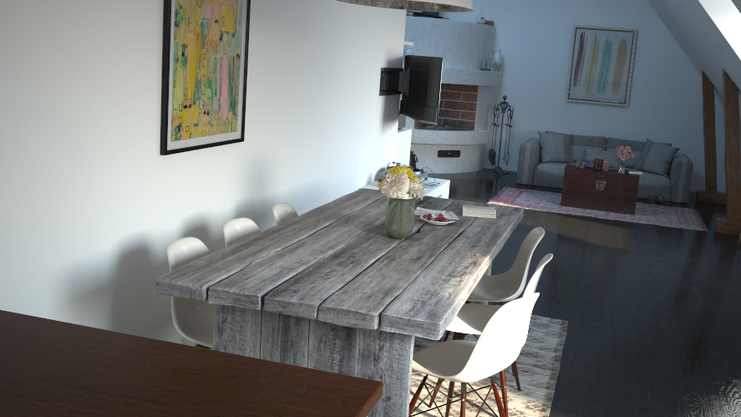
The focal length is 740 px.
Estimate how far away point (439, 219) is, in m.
4.222
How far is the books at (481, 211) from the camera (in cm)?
458.3
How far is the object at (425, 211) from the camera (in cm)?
444.7
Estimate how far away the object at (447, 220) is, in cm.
422.6
